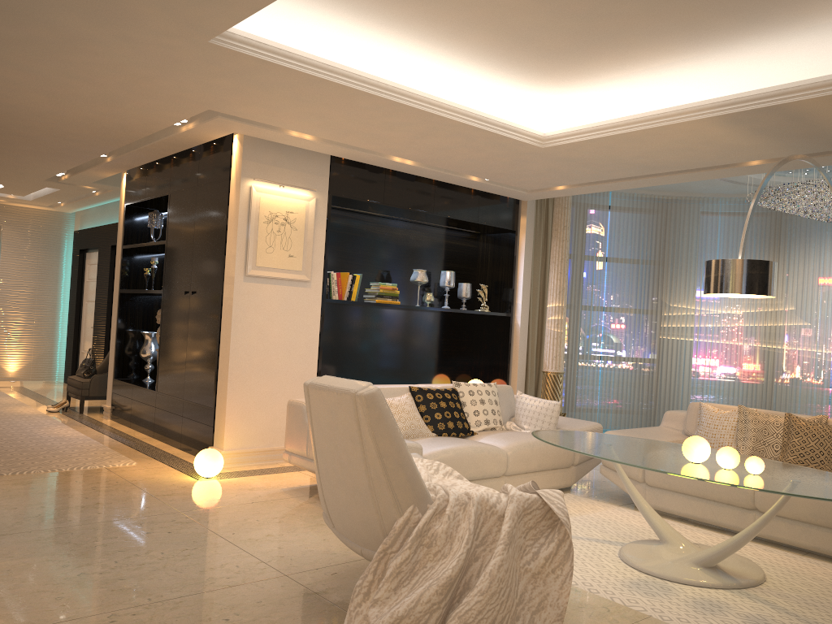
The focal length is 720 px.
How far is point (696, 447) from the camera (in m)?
3.790
